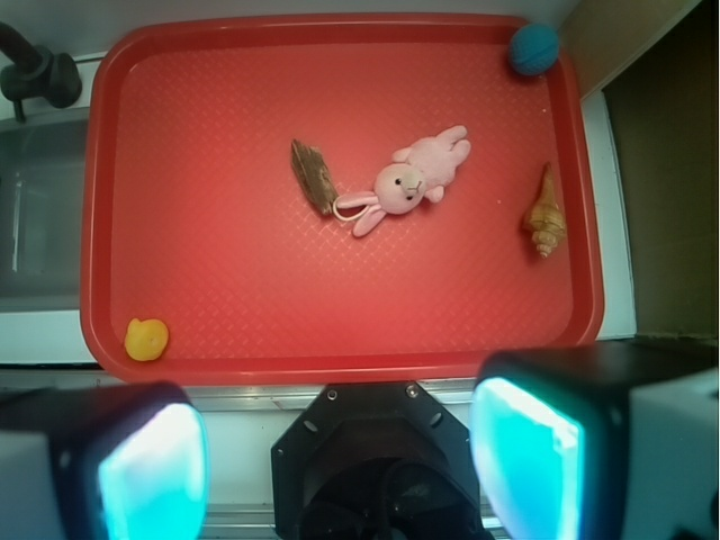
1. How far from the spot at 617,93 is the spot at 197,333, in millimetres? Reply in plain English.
Close to 411 mm.
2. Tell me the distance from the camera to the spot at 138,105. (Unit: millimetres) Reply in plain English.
About 314 mm.
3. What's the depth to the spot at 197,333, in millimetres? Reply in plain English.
Estimated at 297 mm.
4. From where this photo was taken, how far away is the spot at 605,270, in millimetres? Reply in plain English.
Depth: 304 mm.
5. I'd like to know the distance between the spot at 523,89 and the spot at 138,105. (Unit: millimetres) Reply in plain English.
Around 337 mm, point to point.
